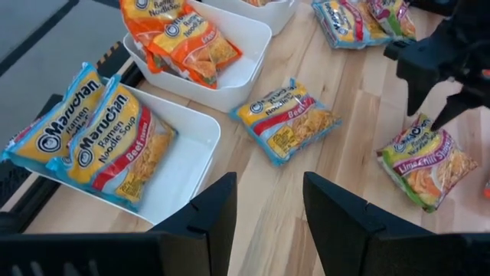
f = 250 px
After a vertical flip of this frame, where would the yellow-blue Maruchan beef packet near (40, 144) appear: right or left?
Left
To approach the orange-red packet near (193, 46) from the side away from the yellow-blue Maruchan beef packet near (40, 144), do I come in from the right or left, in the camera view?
Right
